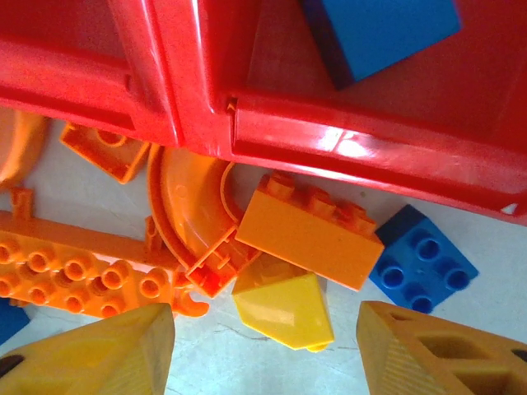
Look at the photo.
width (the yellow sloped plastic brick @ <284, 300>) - 3.8 cm
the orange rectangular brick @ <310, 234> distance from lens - 11.0 cm
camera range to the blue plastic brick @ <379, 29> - 8.9 cm
